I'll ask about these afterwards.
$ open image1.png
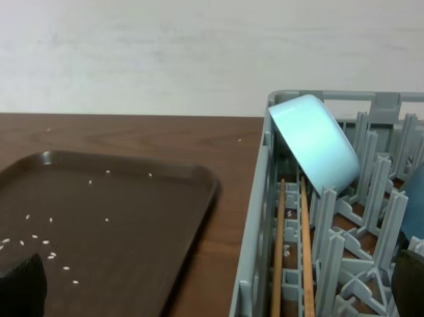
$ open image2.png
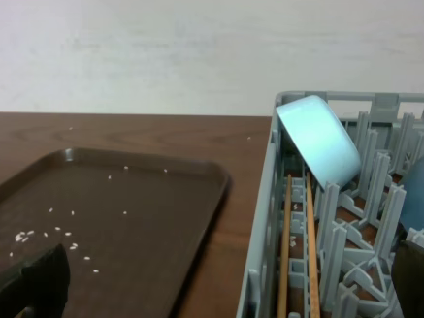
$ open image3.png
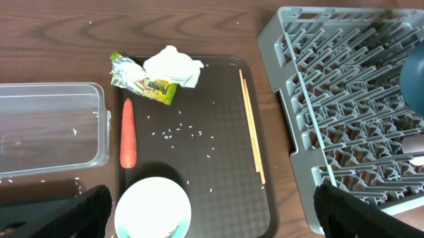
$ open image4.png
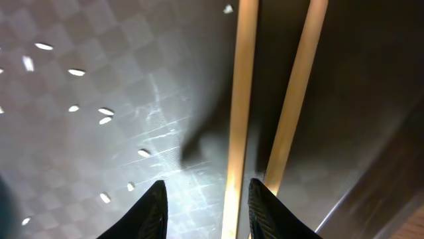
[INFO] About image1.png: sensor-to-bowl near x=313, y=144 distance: 31 centimetres
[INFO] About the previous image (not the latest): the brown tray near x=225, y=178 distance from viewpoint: 43 centimetres
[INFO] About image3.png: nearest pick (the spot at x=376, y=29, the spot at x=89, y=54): the spot at x=89, y=54
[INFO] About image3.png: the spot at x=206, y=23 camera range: 54 centimetres
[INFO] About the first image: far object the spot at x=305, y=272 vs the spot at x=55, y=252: the spot at x=55, y=252
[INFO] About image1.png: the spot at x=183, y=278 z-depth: 31 centimetres
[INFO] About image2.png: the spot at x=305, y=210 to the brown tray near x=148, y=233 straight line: 18 centimetres
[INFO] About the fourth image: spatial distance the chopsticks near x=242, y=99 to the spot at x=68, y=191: 12 centimetres
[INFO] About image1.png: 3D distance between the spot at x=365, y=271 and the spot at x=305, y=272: 5 centimetres
